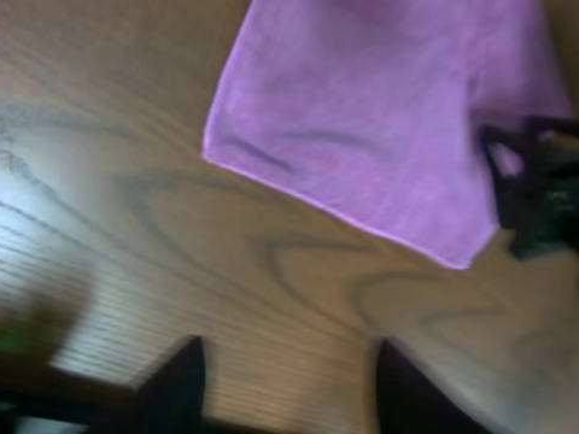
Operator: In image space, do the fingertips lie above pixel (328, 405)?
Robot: yes
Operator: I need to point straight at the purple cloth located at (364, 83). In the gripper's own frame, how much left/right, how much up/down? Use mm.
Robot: right 62 millimeters, up 32 millimeters
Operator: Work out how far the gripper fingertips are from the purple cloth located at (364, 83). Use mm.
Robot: 261 millimeters
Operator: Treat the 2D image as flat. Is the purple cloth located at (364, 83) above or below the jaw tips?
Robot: above
